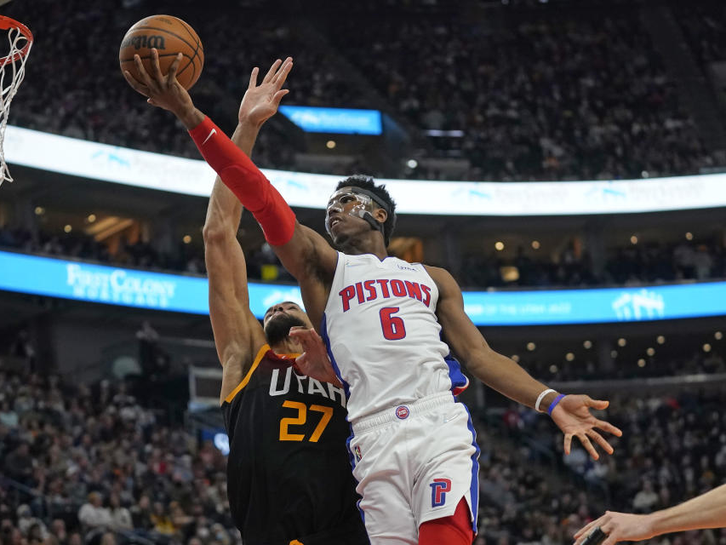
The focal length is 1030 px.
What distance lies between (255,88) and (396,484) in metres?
1.92

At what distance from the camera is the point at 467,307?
27.6 metres

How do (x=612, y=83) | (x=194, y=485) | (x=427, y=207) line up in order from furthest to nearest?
(x=612, y=83), (x=427, y=207), (x=194, y=485)

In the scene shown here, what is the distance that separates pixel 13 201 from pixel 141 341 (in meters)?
5.41

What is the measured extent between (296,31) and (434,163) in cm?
809

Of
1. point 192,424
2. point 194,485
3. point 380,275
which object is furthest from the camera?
point 192,424

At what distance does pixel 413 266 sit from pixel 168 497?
1190 cm

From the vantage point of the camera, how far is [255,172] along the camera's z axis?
3.82 meters

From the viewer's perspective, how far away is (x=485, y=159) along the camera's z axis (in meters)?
29.9

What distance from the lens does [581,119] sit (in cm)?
3181

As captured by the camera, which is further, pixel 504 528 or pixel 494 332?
pixel 494 332

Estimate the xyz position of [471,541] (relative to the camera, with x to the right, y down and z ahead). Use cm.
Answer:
(39, 97, 371)

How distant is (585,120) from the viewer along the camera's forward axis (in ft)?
104

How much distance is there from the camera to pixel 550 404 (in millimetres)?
3810

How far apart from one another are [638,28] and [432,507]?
3538 centimetres

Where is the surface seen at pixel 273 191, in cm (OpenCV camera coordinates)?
(-34, -31, 389)

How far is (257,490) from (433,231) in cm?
2675

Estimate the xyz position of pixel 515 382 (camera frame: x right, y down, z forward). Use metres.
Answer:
(0.58, 0.42, 3.93)

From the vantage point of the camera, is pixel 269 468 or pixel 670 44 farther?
pixel 670 44

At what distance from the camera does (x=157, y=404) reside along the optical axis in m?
20.8

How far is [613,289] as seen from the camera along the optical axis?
28313 millimetres

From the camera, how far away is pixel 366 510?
12.4 ft
